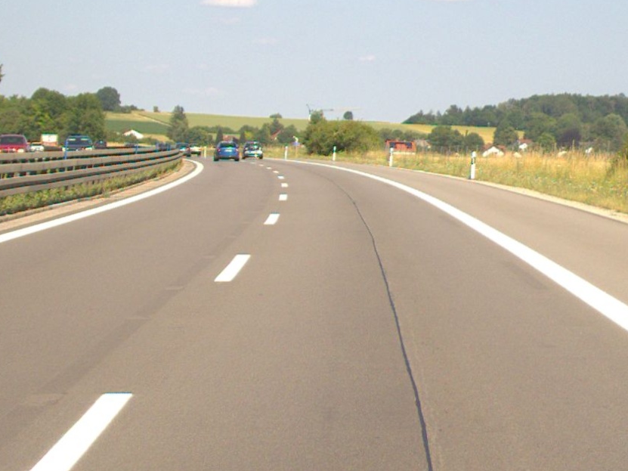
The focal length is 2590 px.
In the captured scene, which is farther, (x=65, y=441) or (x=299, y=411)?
(x=299, y=411)

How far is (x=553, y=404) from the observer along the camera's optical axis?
14.7 meters

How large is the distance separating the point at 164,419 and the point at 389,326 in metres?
6.88

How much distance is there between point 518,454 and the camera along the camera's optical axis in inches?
485

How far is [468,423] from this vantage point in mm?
13628

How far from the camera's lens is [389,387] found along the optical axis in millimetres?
15488

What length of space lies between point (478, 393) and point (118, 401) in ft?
7.16

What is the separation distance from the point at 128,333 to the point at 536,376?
14.2 ft

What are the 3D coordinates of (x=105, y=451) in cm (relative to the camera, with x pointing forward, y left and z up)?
(1237, 99, -102)

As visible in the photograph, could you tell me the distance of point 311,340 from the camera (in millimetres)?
19047

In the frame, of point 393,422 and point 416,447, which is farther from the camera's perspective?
point 393,422

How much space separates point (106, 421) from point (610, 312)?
368 inches

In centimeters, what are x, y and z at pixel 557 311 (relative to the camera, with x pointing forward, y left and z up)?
(2226, -209, -66)

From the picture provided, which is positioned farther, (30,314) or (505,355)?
(30,314)

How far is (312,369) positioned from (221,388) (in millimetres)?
1486

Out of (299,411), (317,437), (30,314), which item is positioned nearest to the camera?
(317,437)

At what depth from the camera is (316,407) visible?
14.4 m

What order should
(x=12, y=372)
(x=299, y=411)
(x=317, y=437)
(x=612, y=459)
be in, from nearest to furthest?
(x=612, y=459) < (x=317, y=437) < (x=299, y=411) < (x=12, y=372)

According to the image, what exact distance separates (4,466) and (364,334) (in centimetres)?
787

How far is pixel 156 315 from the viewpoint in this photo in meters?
21.3

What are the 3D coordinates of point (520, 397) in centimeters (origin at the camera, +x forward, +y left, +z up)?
(1513, -121, -94)

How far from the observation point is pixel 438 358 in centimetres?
1762

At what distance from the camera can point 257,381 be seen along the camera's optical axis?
15.9 meters
